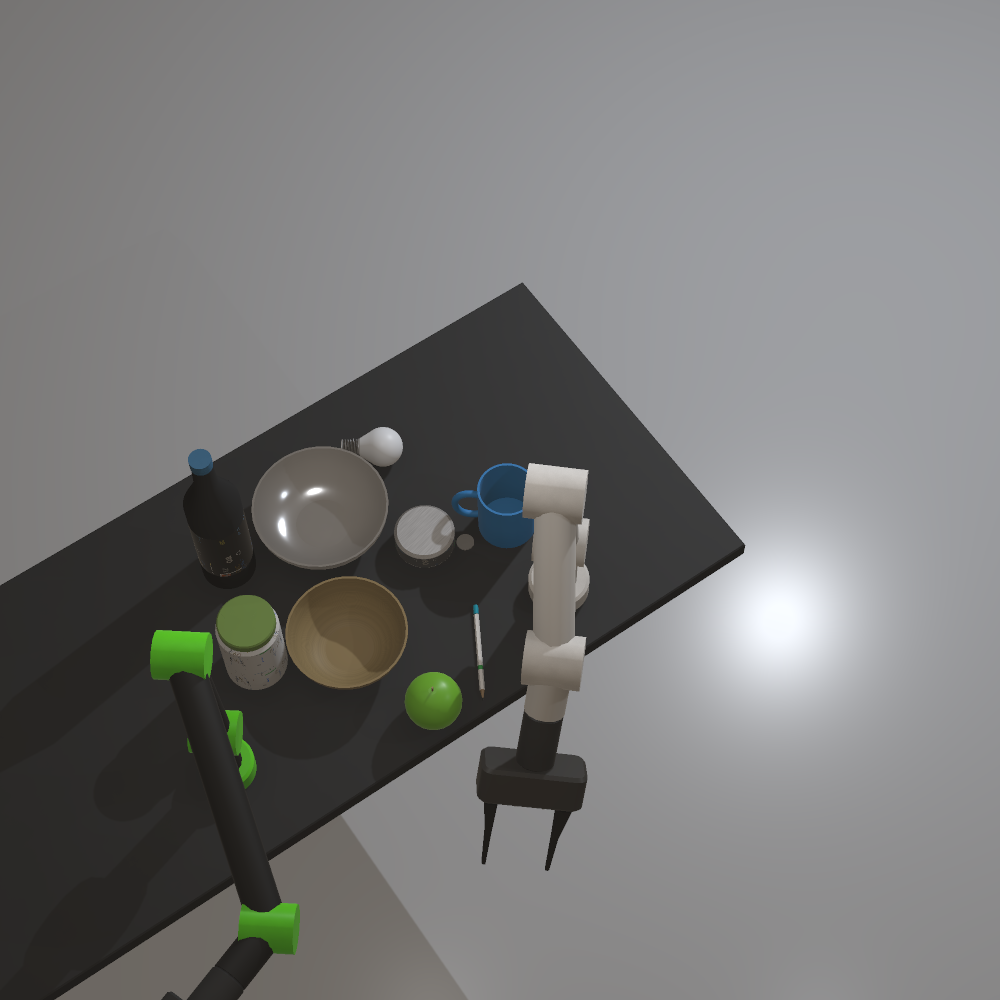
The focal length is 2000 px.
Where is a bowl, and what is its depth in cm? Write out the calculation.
Position in the image: (320, 507)
Opposite edges: (273, 553), (366, 461)
Apparent size = sqrt((366 - 273)**2 + (553 - 461)**2) = 131 px
Real size ~ 18.6 cm
Distance from the camera = focal length * real size / apparent size = 2000 * 18.6 / 131 = 284.0 cm
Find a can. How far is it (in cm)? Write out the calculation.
Position in the image: (424, 536)
Opposite edges: (424, 505), (424, 567)
Apparent size = 567 - 505 = 62 px
Real size ~ 9.0 cm
Distance from the camera = focal length * real size / apparent size = 2000 * 9.0 / 62 = 290.3 cm
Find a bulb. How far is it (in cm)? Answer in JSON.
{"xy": [377, 446], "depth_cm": 284.5}
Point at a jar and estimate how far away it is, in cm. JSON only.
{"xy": [251, 642], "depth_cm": 260.9}
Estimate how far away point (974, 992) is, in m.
3.239
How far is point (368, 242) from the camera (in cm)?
395.3
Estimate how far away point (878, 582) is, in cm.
359.1
